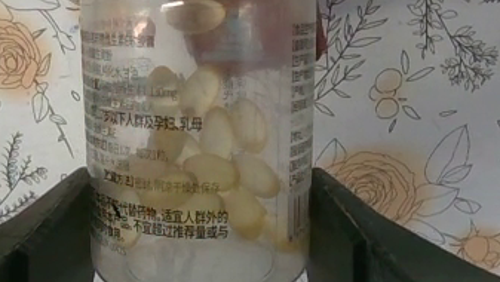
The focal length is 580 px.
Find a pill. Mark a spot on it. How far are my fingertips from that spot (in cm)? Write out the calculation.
Where the fingertips would meet: pixel (196, 183), depth ≈ 14.9 cm
Pill: pixel (215, 171), depth ≈ 11.1 cm
Ahead = object depth - fingertip depth = 11.1 - 14.9 = -3.8 cm
Right of the fingertips ≈ 0.4 cm
Down from the fingertips ≈ -0.7 cm
Distance = sqrt(ahead^2 + right^2 + down^2) = sqrt((-3.8)^2 + 0.4^2 + (-0.7)^2) = 3.9 cm
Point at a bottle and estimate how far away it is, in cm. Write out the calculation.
Location: (199, 20)
Edge pixels: (83, 66), (312, 66)
Apparent size = 312 - 83 = 229 px
True size ≈ 4.6 cm
Distance = focal length * true size / apparent size = 580 * 4.6 / 229 = 11.7 cm
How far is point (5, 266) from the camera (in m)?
0.084
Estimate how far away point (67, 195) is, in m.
0.120
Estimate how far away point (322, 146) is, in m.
0.214
